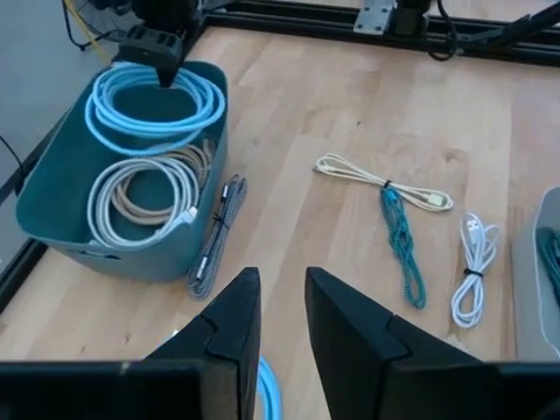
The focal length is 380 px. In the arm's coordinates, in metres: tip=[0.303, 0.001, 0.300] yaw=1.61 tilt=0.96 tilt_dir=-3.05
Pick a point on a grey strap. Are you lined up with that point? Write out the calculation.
Grey strap: at (216, 233)
Where the gripper would land if lowered straight down: (279, 415)
Offset right in the picture ≈ -0.068 m
Offset up in the picture ≈ 0.199 m
Picture right, in the arm's axes = (cos(yaw), sin(yaw)) = (cos(1.61), sin(1.61)) = (-0.039, 0.999)
Picture up, in the arm's axes = (-sin(yaw), cos(yaw)) = (-0.999, -0.039)
Move = offset right * picture right + offset up * picture up = -0.068 * (-0.039, 0.999) + 0.199 * (-0.999, -0.039) = (-0.196, -0.076) m
New position = tip + move = (0.303, 0.001) + (-0.196, -0.076) = (0.107, -0.075) m
Distance to move = sqrt((-0.196)^2 + (-0.076)^2) = 0.210 m
Lined up (within 0.02 m)? 0.210 >= 0.02, so no
